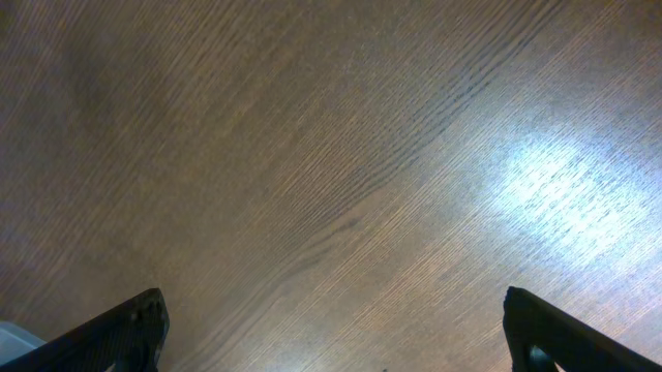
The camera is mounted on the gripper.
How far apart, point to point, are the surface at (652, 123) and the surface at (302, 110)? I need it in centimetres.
28.5

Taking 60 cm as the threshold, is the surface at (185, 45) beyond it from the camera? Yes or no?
no

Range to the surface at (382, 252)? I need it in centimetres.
30.5

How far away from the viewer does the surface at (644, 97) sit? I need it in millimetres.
266

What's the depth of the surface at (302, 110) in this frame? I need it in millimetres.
270

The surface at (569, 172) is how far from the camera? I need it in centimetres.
28.3

